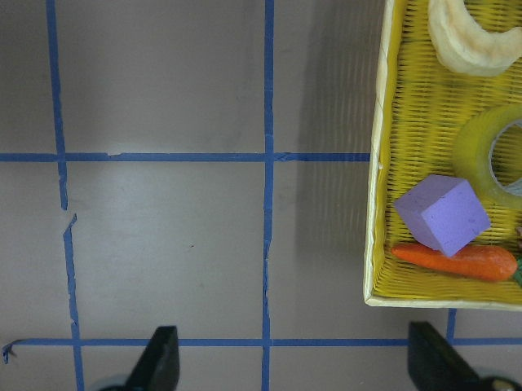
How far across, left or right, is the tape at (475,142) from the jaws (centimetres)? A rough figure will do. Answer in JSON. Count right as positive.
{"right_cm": 21}
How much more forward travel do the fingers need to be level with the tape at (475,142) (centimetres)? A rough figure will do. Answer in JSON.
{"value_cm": 25}
